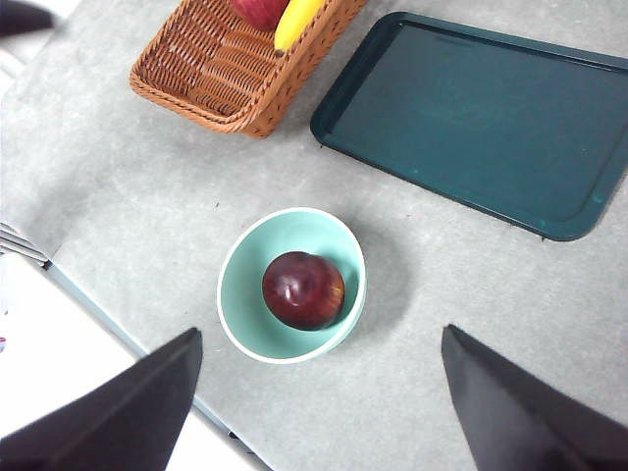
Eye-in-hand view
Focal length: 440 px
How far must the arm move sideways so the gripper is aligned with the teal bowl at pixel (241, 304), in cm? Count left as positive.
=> 6.5
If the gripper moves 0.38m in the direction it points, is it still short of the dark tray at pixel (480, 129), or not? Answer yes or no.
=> no
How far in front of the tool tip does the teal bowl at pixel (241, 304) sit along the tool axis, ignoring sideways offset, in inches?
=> 8.3
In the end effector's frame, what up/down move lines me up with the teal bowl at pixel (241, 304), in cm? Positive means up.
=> -11.1
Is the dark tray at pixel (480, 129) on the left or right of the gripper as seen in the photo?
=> right
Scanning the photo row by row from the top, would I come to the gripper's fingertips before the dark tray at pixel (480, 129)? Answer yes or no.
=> no
